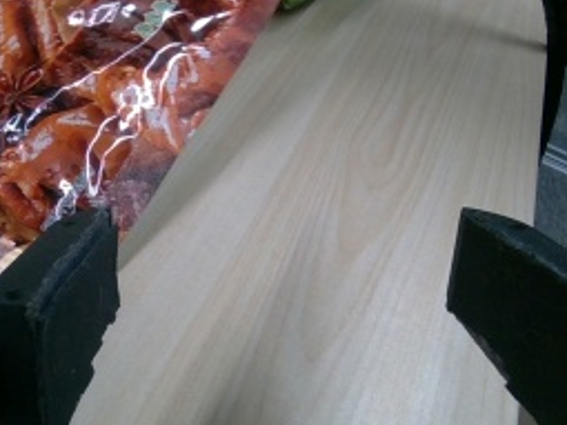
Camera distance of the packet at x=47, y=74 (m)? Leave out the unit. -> 0.161
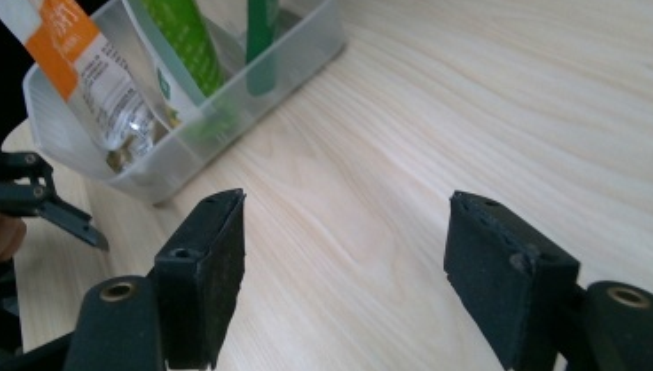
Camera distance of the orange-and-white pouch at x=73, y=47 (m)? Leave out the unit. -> 0.261
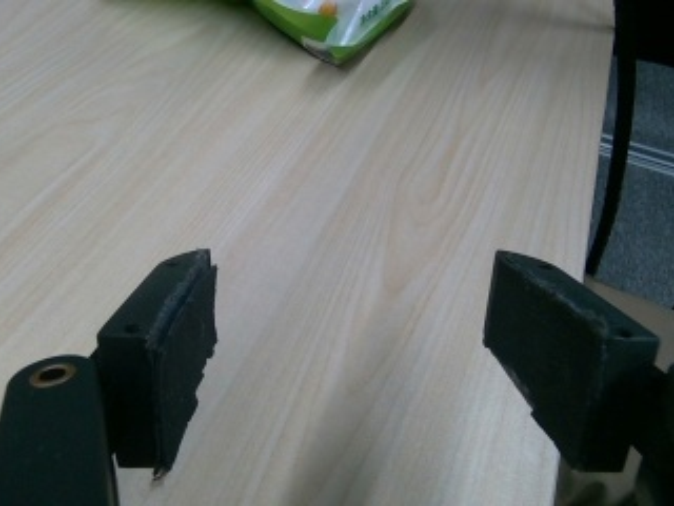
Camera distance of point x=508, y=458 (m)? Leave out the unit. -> 0.148
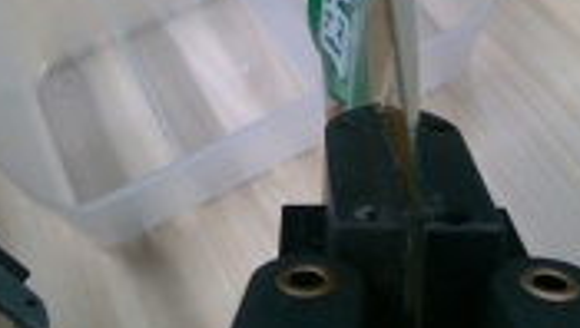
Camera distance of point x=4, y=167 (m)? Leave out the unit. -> 0.287
